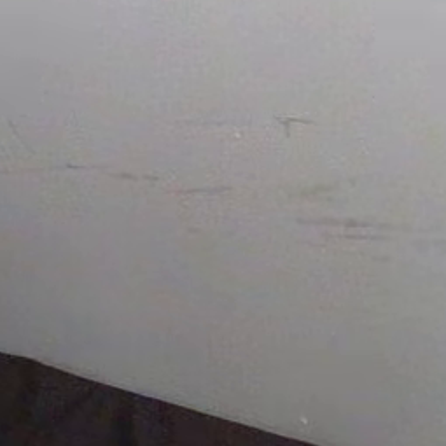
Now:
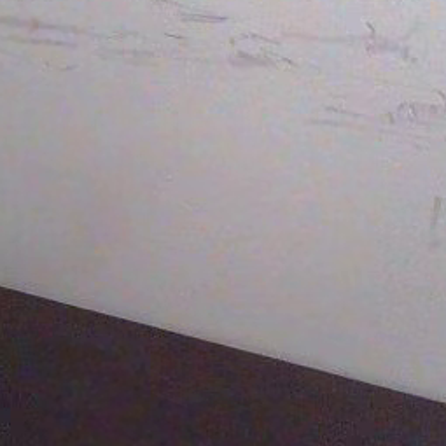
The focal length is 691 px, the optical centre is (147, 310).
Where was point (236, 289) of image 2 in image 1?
out of view
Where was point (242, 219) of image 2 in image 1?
out of view
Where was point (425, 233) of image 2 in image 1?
out of view
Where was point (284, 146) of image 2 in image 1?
out of view
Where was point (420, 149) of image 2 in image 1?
out of view
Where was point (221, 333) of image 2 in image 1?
out of view
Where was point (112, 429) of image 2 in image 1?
out of view
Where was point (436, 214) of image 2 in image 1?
out of view
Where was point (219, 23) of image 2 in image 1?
out of view
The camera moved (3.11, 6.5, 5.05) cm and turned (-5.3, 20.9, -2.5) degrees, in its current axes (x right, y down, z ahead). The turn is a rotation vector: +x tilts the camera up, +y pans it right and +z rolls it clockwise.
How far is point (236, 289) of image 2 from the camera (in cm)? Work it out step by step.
Match in image 1: out of view, so can't triangulate
Depth by eye: about 40.7 cm
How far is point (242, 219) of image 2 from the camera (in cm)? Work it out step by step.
Match in image 1: out of view, so can't triangulate
Depth by eye: about 38.7 cm
